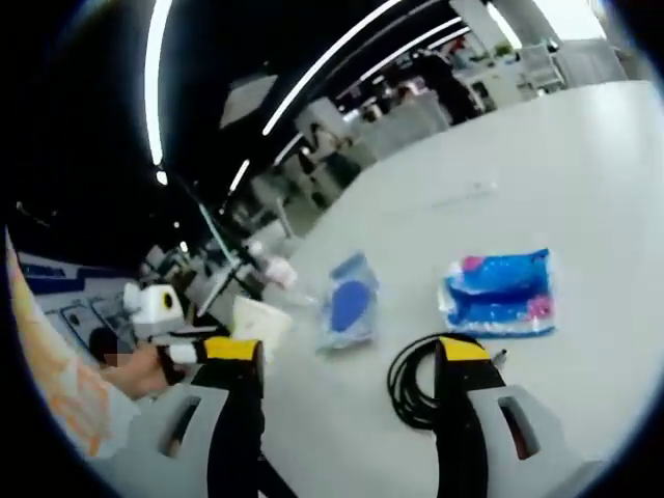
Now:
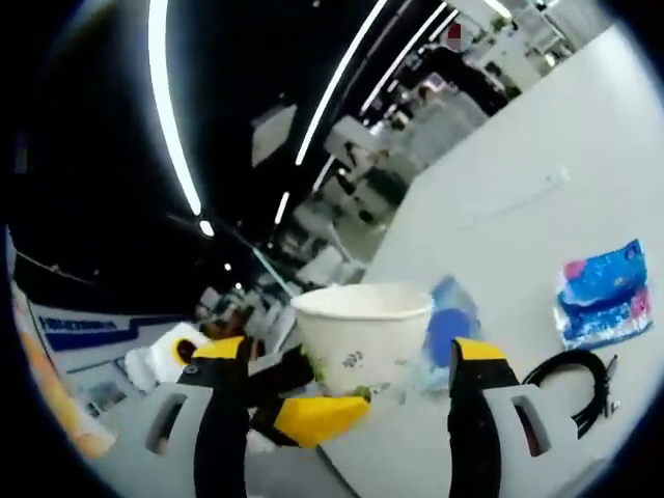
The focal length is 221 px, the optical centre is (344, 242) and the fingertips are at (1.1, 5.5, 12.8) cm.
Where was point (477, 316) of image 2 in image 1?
[376, 291]
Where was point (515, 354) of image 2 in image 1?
[400, 327]
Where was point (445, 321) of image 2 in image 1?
[349, 291]
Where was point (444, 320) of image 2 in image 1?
[348, 290]
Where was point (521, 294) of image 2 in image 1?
[419, 277]
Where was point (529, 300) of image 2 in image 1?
[423, 281]
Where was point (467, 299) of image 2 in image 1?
[371, 274]
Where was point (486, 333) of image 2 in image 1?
[381, 307]
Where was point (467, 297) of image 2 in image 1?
[371, 272]
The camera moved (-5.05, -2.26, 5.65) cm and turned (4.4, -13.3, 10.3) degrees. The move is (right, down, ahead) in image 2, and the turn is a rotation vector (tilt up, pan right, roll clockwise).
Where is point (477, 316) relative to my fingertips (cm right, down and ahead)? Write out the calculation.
Match in image 1: (376, 291)
Lens distortion: too large to triangulate
Estimated depth ≈ 26.7 cm
Right of the camera ≈ 19.6 cm
Down from the camera ≈ 10.9 cm
Offset = (right, down, depth) - fingertips = (19.6, 10.9, 26.7) - (1.1, 5.5, 12.8) = (18.5, 5.4, 13.9) cm
Between the fingers? no
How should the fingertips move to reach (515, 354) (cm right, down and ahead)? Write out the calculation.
Match in image 1: (400, 327)
Lens distortion: too large to triangulate
Estimated depth ≈ 18.0 cm
Right of the camera ≈ 20.7 cm
Down from the camera ≈ 13.6 cm
Offset = (right, down, depth) - fingertips = (20.7, 13.6, 18.0) - (1.1, 5.5, 12.8) = (19.6, 8.1, 5.2) cm
Between the fingers? no
